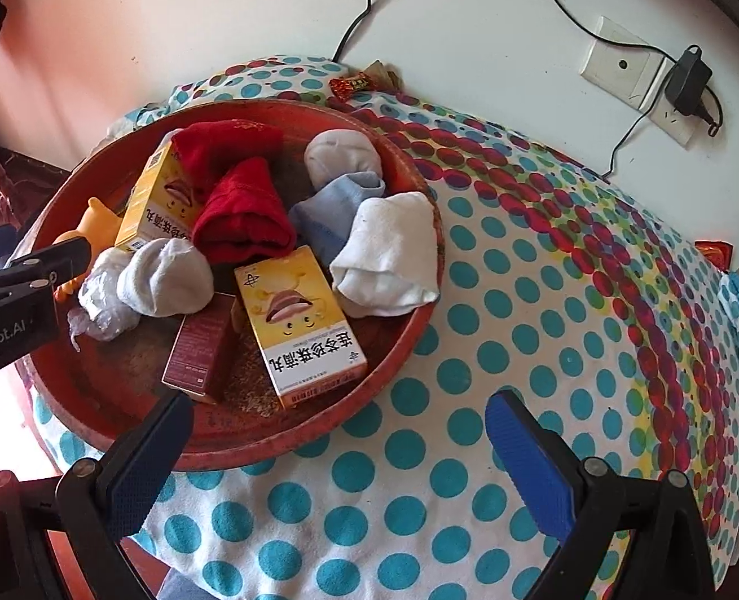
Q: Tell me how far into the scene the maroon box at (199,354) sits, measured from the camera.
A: approximately 17.1 centimetres
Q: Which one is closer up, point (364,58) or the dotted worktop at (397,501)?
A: the dotted worktop at (397,501)
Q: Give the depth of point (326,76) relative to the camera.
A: approximately 35.2 centimetres
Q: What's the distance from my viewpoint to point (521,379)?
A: approximately 22.2 centimetres
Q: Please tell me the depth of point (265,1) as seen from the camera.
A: approximately 32.2 centimetres
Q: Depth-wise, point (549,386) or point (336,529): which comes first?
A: point (336,529)
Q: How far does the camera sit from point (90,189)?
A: approximately 23.2 centimetres
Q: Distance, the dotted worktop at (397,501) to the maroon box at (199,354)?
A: approximately 13.9 centimetres
